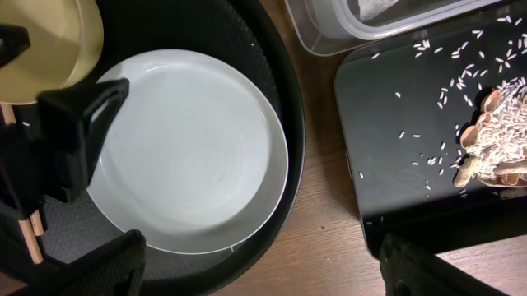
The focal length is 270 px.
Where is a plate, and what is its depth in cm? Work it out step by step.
Pixel: (187, 185)
Opposite edges: (180, 252), (201, 54)
Size in the image = √((201 - 180)² + (252 - 54)²) = 199 px
Real size ≈ 18.7 cm
Distance = focal length × real size / size in the image = 270 × 18.7 / 199 = 25.4 cm
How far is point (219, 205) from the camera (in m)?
0.263
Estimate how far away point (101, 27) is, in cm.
21.2
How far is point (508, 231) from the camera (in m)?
0.231
